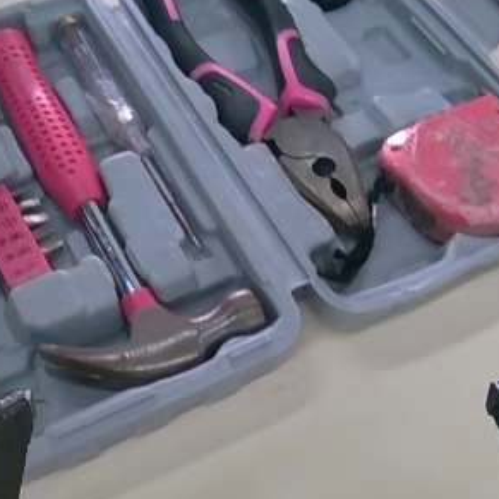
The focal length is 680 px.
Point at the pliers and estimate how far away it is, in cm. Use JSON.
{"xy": [311, 153], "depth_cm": 25.9}
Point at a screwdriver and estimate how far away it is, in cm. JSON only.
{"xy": [124, 127], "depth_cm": 26.8}
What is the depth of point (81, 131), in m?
0.273
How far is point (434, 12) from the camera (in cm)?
28.8
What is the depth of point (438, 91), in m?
0.272
